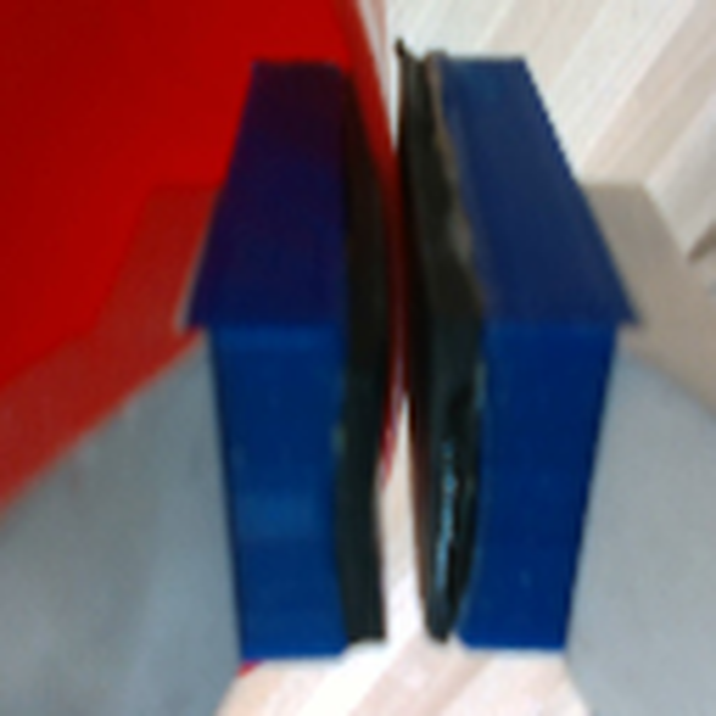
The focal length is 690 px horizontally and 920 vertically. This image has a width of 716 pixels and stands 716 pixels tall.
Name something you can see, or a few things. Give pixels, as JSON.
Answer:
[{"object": "cup", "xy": [142, 170]}]

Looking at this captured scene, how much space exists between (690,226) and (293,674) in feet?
0.90

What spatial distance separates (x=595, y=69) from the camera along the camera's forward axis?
304mm

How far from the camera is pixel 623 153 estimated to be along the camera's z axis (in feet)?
1.06

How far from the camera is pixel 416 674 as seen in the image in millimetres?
394

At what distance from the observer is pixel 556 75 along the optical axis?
0.994 ft

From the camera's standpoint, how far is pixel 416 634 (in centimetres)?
38.5

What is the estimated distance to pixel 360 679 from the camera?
39.3 cm

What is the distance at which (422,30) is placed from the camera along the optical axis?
289mm

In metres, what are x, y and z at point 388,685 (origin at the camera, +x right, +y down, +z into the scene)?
(0.017, 0.140, 0.395)

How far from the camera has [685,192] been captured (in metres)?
0.33

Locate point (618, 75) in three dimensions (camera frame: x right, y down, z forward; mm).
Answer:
(114, -92, 306)
